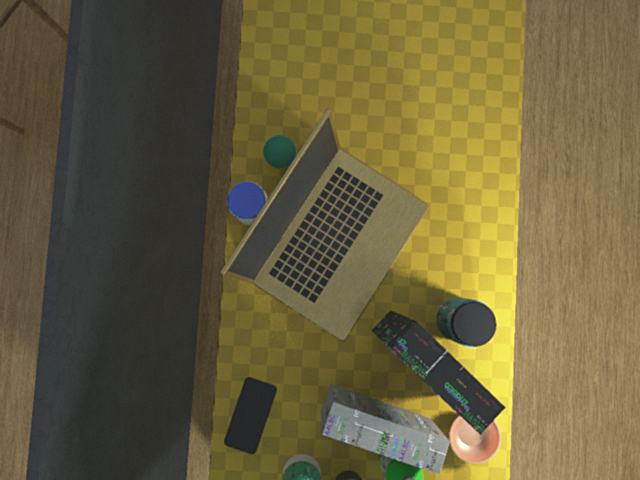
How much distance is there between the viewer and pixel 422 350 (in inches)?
32.62

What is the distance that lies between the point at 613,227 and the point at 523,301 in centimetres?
45.2

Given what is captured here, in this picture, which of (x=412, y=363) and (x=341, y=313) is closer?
(x=412, y=363)

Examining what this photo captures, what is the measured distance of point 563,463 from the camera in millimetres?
2001

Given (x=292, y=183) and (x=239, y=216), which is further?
(x=239, y=216)

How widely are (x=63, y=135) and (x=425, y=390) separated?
825 millimetres

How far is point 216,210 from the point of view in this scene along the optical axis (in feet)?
6.715

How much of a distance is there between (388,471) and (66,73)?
2.920ft

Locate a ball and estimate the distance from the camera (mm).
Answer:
[279,151], 1060 mm

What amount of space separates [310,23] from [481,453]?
0.952m

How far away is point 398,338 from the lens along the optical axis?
0.838 metres

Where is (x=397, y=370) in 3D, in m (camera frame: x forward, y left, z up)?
(1.099, -0.158, -0.266)

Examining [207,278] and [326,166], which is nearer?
[326,166]

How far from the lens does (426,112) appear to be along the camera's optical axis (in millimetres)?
1137

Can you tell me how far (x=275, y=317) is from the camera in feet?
3.618

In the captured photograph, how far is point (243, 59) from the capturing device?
3.737 feet

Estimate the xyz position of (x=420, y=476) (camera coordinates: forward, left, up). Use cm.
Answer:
(97.0, -18.1, -42.5)

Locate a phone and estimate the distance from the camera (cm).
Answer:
[250,415], 108.0 cm

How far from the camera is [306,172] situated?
992 millimetres
